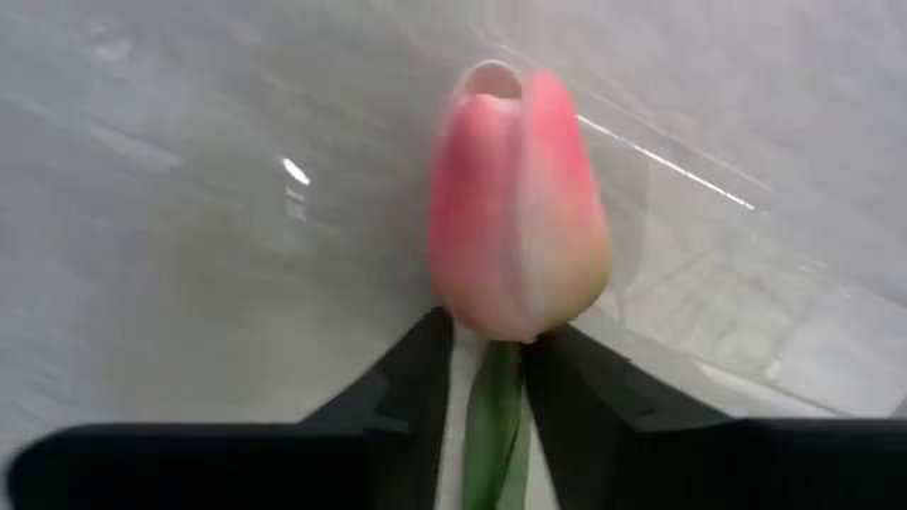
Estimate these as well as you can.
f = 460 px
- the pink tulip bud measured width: 3.1 centimetres
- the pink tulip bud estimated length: 5.2 centimetres
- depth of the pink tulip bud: 8.0 centimetres
